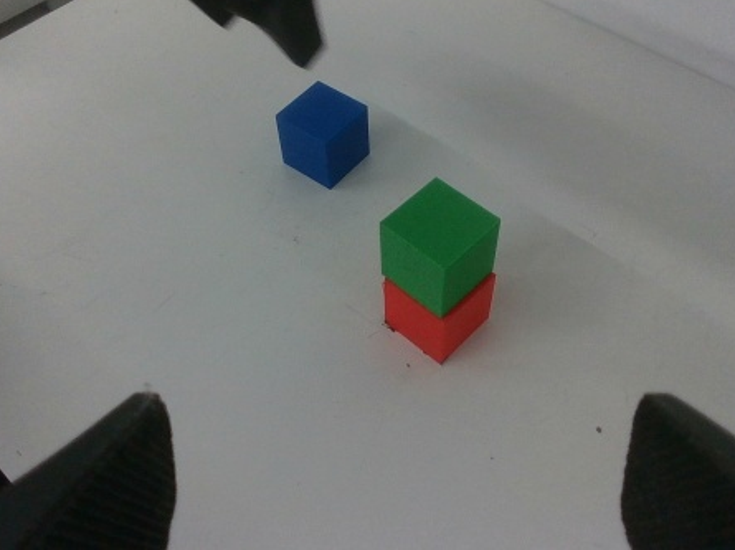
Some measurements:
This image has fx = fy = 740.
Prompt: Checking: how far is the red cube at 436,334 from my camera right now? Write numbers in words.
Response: forty-six centimetres

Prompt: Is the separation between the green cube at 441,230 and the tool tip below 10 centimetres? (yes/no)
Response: no

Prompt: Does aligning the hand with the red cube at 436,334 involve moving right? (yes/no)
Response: yes

